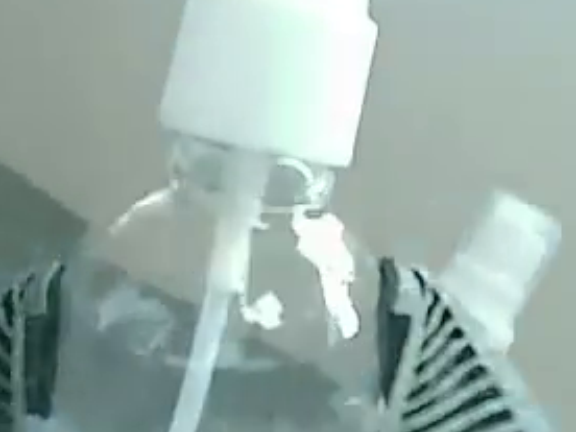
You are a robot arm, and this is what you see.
- camera to the spot at pixel column 113, row 82 distance pls
[A] 0.317 metres [B] 0.216 metres [C] 0.464 metres
- C
- camera to the spot at pixel column 128, row 67 distance pls
[A] 0.763 metres [B] 2.111 metres [C] 0.459 metres [D] 1.270 metres
- C
- camera to the spot at pixel column 556, row 92 distance pls
[A] 0.585 metres [B] 0.917 metres [C] 0.374 metres
- C
- camera to the spot at pixel column 554, row 374 distance pls
[A] 0.719 metres [B] 0.394 metres [C] 1.313 metres [D] 0.216 metres
- B
- camera to the spot at pixel column 201, row 326 distance pls
[A] 0.248 metres [B] 0.052 metres [C] 0.114 metres [D] 0.024 metres
- C
- camera to the spot at pixel column 195, row 193 distance pls
[A] 0.115 metres [B] 0.167 metres
- A
